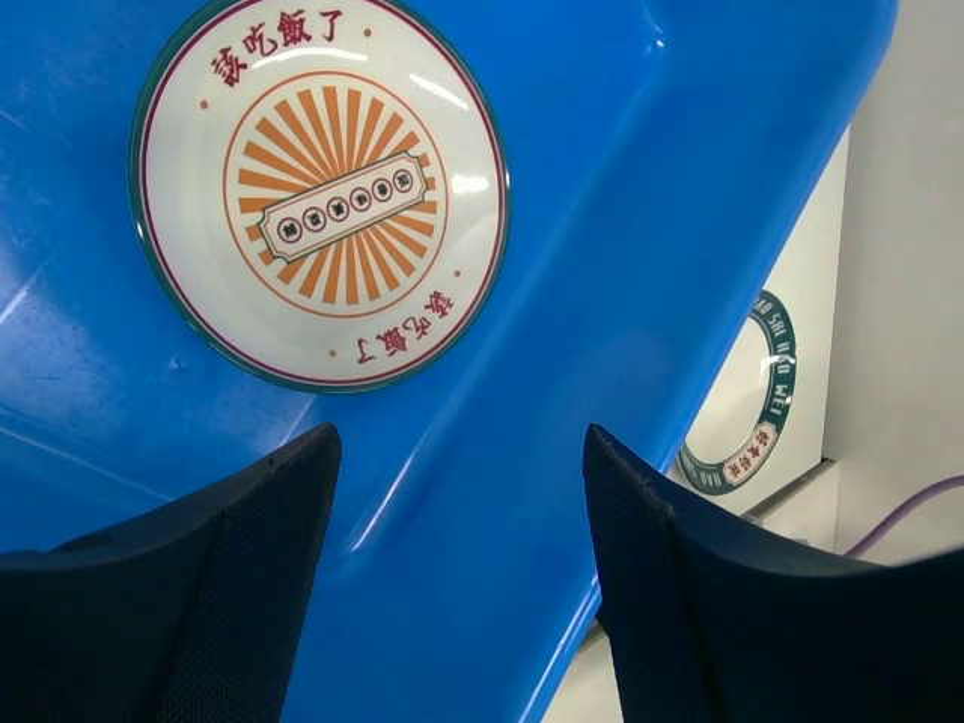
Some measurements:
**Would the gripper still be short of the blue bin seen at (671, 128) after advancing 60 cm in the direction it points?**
no

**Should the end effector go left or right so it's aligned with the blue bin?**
right

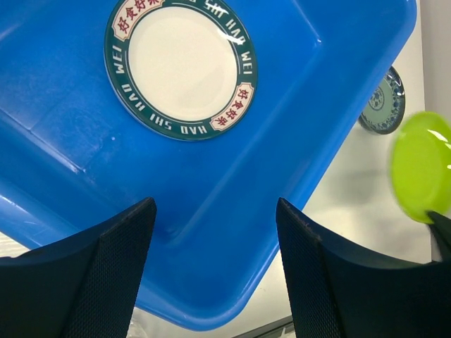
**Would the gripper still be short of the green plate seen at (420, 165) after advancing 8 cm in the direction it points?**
yes

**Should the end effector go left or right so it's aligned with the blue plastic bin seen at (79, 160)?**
left

